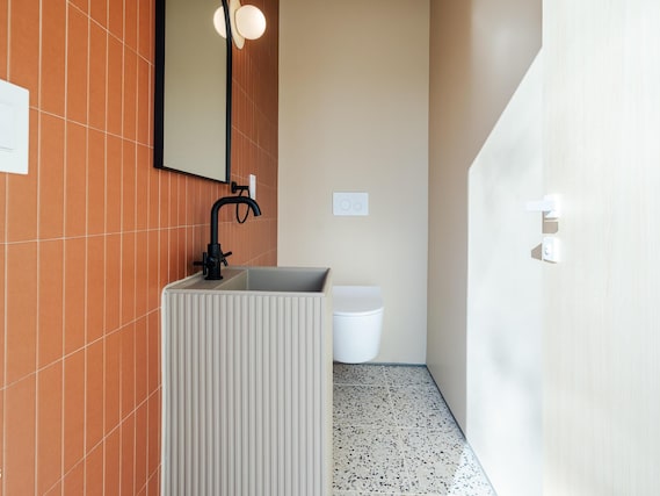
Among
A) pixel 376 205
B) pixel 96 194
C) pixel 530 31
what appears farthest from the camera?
pixel 376 205

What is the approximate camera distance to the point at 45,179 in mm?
650

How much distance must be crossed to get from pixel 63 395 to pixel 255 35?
59.2 inches

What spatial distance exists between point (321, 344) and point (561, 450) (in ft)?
2.05

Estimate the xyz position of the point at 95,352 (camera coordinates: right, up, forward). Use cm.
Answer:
(-45, -20, 79)

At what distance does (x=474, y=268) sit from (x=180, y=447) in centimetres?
131

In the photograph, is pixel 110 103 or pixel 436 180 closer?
pixel 110 103

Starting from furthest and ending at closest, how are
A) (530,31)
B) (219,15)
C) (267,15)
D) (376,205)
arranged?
1. (376,205)
2. (267,15)
3. (219,15)
4. (530,31)

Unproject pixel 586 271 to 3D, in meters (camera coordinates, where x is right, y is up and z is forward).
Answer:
(0.56, -0.05, 0.87)

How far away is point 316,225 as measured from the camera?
277 centimetres

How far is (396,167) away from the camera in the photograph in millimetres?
2724

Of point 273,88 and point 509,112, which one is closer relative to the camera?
point 509,112

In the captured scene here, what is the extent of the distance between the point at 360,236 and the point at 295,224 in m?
0.45

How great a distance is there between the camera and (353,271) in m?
2.77

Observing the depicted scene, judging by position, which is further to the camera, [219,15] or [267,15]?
[267,15]

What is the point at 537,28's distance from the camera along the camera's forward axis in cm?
116

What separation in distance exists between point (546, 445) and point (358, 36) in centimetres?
259

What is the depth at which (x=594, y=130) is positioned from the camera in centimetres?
84

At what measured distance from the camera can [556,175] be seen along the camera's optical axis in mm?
1004

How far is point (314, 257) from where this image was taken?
279cm

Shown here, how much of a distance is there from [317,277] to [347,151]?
1.51 meters

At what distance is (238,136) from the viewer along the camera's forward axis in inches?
68.9

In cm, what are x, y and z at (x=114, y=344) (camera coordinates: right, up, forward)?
(-45, -20, 85)
